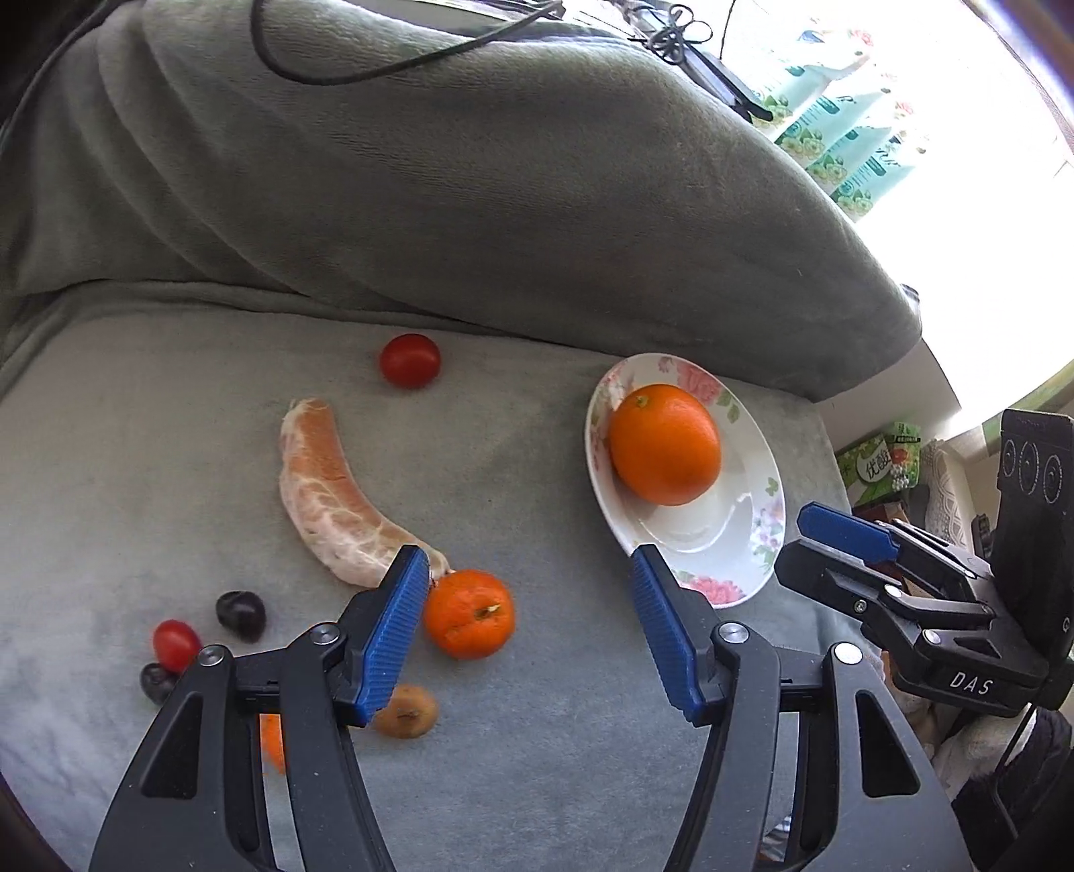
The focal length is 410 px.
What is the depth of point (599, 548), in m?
0.232
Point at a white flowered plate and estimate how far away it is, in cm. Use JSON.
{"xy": [721, 543], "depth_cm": 26.2}
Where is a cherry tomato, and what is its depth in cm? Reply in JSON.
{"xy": [408, 358], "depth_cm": 20.9}
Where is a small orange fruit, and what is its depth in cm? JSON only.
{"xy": [662, 434], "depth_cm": 20.6}
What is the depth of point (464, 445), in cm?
22.5
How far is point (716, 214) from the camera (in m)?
0.181
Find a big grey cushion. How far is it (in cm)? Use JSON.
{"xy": [609, 767], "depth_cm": 17.2}
